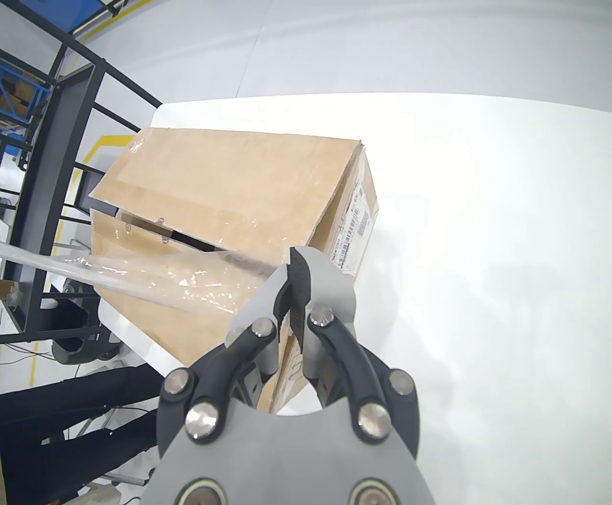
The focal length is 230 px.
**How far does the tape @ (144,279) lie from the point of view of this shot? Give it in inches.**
Around 6.6 in

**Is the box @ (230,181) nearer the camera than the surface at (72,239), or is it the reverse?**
The box @ (230,181)

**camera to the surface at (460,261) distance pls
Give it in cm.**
Around 27.3 cm

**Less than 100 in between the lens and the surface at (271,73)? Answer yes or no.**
Yes

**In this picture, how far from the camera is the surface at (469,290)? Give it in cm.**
Around 26.6 cm

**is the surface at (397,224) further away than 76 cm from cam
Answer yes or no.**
No

